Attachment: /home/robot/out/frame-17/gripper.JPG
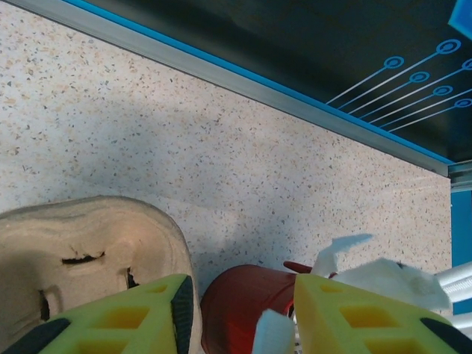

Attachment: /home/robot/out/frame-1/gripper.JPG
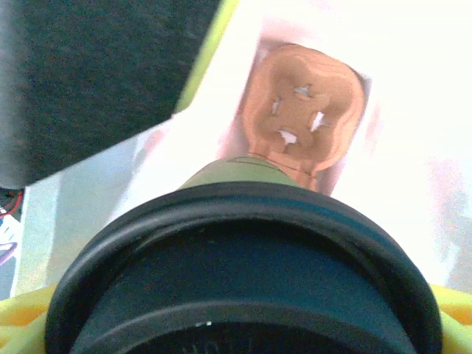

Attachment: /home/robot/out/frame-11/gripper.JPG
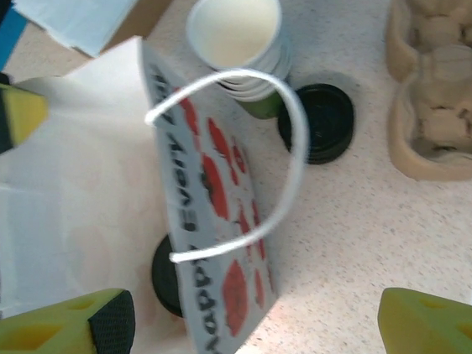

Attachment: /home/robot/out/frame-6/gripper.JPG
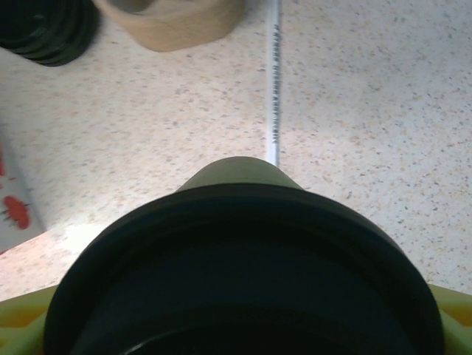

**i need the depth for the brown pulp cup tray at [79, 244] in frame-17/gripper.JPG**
approx. 15.0 centimetres

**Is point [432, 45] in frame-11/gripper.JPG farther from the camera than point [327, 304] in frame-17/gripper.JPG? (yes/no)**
yes

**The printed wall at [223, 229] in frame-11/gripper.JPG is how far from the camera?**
approx. 24.6 centimetres

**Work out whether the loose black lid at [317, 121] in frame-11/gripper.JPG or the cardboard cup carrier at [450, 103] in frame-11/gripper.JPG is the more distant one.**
the loose black lid

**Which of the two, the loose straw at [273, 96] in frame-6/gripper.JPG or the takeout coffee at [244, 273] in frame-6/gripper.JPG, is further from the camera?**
the loose straw

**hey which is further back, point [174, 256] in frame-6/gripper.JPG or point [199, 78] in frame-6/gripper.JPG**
point [199, 78] in frame-6/gripper.JPG

